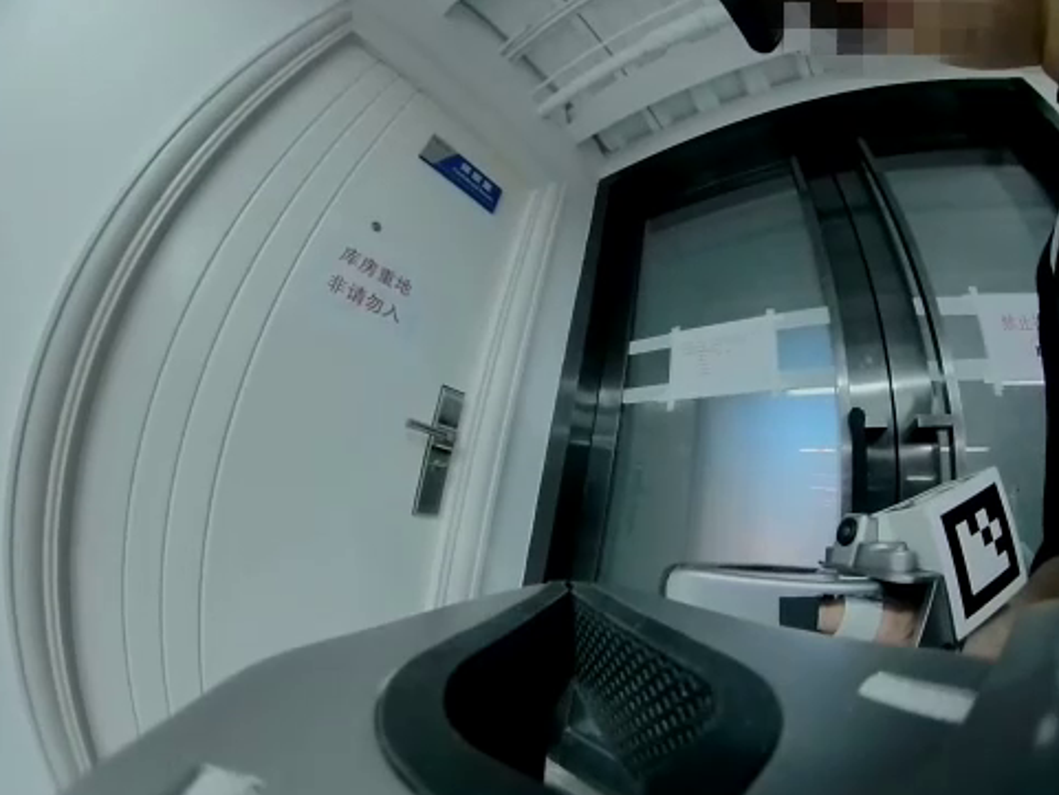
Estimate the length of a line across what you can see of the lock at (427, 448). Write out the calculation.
True span: about 31.3 cm
Edges: (414, 507), (442, 387)
Span in pixels = sqrt((442 - 414)^2 + (507 - 387)^2) = 123 px
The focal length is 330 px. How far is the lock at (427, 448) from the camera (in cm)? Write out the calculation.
Distance from the camera = focal length * true span / span in pixels = 330 * 31.3 / 123 = 84.0 cm
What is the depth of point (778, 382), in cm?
82.1
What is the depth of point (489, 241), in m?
0.963
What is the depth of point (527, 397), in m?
1.021
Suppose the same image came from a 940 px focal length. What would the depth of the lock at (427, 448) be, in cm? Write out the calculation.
Distance from the camera = focal length * true span / span in pixels = 940 * 31.3 / 123 = 239.2 cm
